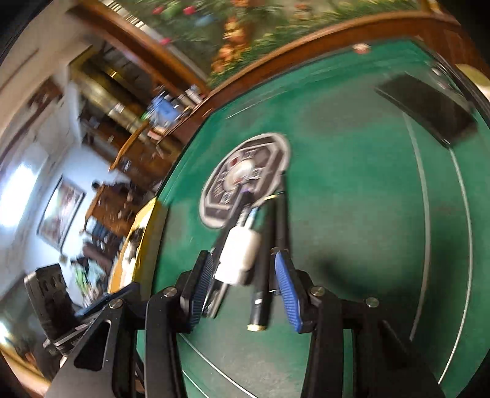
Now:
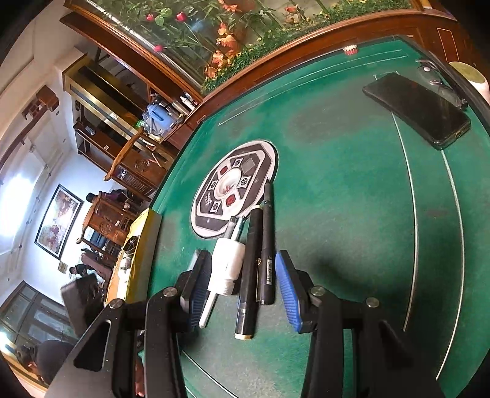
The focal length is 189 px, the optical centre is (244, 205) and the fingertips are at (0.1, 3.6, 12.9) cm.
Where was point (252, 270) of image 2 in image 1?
[266, 261]
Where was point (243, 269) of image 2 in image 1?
[257, 258]
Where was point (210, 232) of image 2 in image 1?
[221, 223]
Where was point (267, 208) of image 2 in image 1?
[281, 199]
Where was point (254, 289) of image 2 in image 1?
[268, 280]
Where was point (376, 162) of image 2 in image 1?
[387, 157]
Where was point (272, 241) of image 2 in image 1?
[286, 231]
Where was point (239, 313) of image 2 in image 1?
[253, 303]
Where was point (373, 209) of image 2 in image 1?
[384, 203]
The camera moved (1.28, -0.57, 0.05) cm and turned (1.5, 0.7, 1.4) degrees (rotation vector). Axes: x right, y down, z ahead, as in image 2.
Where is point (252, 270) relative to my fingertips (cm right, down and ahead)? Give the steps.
In image 1: (266, 261)
Lens distortion: small
Corrected for the turn = (266, 261) rotated by (-1.5, -0.7, -1.4) degrees = (265, 266)
Shift in x = 265 - 252 = 13 px
Pixels from centre = 265 - 244 = 21 px
Depth = (focal length * move right - pixels from centre * move ahead) / shift = (189 * 1.28 - 21 * 0.05) / 13 = (241.92 - 1.05) / 13 = 240.87 / 13 = 18.5 cm
Right of the camera: about 0.9 cm
Down from the camera: about 6.6 cm
Offset = (right, down, depth) - fingertips = (0.9, 6.6, 18.5) - (0.1, 3.6, 12.9) = (0.8, 3.0, 5.6) cm
Would the fingertips close on that exact spot? no
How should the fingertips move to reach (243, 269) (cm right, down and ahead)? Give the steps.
In image 1: (257, 258)
Lens distortion: too large to triangulate
Estimated depth: about 18.3 cm
Right of the camera: about -0.1 cm
Down from the camera: about 6.4 cm
Offset = (right, down, depth) - fingertips = (-0.1, 6.4, 18.3) - (0.1, 3.6, 12.9) = (-0.2, 2.8, 5.4) cm
Would the fingertips close on that exact spot? no
